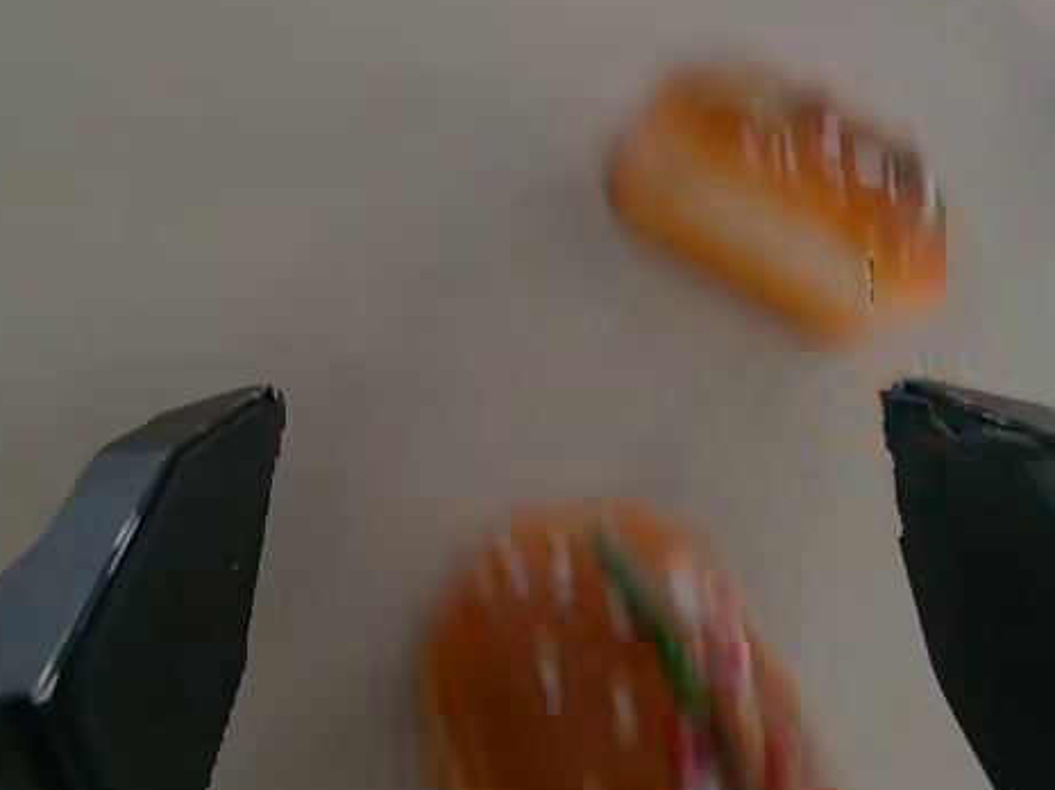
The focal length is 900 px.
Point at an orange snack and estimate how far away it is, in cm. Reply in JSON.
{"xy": [765, 185], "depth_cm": 18.8}
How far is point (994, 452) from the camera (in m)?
0.077
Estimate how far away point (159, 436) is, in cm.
7.7
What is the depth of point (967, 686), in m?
0.082
